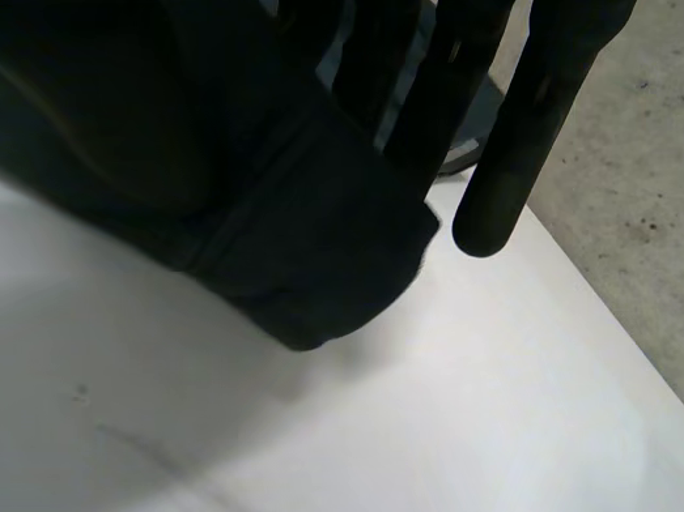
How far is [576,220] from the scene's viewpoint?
53.9 cm

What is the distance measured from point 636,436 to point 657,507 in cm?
5.5

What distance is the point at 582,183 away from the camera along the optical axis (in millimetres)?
533

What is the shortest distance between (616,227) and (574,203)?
4.6cm

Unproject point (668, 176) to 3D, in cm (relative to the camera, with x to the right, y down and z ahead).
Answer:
(30.4, -7.4, 48.9)

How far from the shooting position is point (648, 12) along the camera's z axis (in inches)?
19.38

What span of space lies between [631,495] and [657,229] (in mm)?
328

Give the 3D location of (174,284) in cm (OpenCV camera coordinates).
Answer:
(-4.6, 0.8, 13.9)

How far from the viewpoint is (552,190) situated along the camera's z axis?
550 millimetres

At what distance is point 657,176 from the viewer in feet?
1.62

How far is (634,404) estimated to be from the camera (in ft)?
1.17

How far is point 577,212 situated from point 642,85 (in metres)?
0.13

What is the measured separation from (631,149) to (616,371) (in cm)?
24.0

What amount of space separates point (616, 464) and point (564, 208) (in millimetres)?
337

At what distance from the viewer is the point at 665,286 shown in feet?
1.63

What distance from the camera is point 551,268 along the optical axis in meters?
0.45

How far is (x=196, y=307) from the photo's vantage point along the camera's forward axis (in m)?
0.14

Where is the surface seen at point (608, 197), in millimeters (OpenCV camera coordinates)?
(264, -58, 520)
